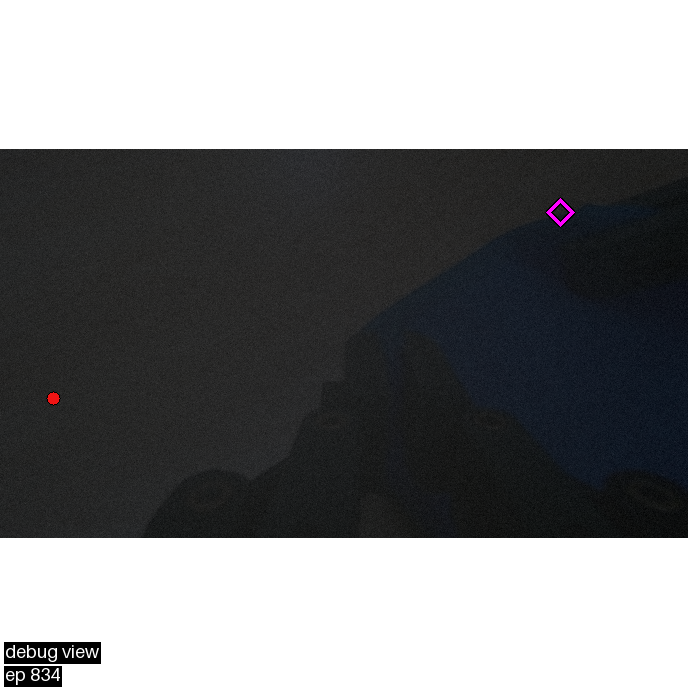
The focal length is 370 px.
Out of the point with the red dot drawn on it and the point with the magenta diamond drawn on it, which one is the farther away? the point with the magenta diamond drawn on it
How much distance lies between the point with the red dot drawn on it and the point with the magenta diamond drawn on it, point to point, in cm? 20.2 cm
